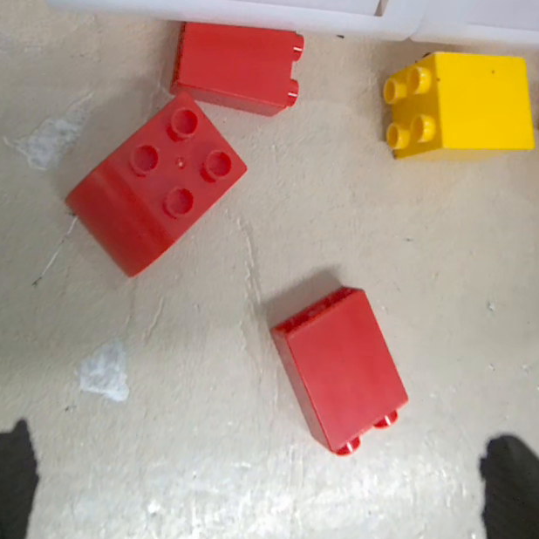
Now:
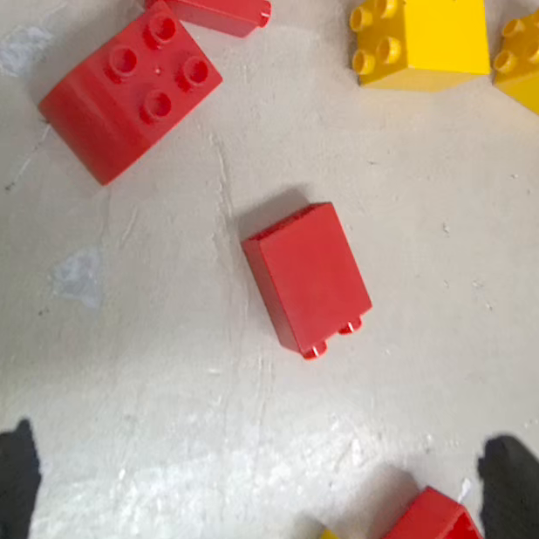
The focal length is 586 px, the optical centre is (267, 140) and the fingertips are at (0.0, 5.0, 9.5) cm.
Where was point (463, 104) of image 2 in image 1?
[508, 171]
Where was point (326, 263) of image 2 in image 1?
[358, 355]
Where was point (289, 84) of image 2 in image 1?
[319, 161]
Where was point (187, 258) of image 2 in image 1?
[215, 348]
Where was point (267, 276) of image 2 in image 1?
[296, 368]
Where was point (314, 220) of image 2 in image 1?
[345, 308]
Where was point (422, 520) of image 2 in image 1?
out of view
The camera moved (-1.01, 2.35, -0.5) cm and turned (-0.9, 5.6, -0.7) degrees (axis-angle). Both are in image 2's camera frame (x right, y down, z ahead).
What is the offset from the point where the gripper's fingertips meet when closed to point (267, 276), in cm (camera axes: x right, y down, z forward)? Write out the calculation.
Same point in image 1: (296, 368)
Lens distortion: small
With the camera's turn undone = (296, 368) rotated by (0.9, -5.6, 0.7) degrees = (236, 357)
Parallax in y = 357 − 276 = 81 px
Pixels from centre = 357 − 140 = 217 px
Depth = (focal length × move down − pixels from centre × move ahead) / parallax = (586 × 2.35 − 217 × (-0.5)) / 81 = (1377.1 − (-108.5)) / 81 = 1485.6 / 81 = 18.3 cm
Right of the camera ≈ 0.0 cm
Down from the camera ≈ 4.0 cm
From the fingertips = (right, down, depth) − fingertips = (0.0, 4.0, 18.3) − (0.0, 5.0, 9.5) = (0.0, -1.0, 8.8) cm
Between the fingers? no
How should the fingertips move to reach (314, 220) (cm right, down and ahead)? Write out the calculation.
Same point in image 1: (345, 308)
Lens distortion: small
With the camera's turn undone = (345, 308) rotated by (0.9, -5.6, 0.7) degrees = (285, 297)
Parallax in y = 297 − 220 = 77 px
Pixels from centre = 297 − 140 = 157 px
Depth = (focal length × move down − pixels from centre × move ahead) / parallax = (586 × 2.35 − 157 × (-0.5)) / 77 = (1377.1 − (-78.5)) / 77 = 1455.6 / 77 = 18.9 cm
Right of the camera ≈ 1.5 cm
Down from the camera ≈ 2.4 cm
From the fingertips = (right, down, depth) − fingertips = (1.5, 2.4, 18.9) − (0.0, 5.0, 9.5) = (1.5, -2.6, 9.4) cm
Between the fingers? no
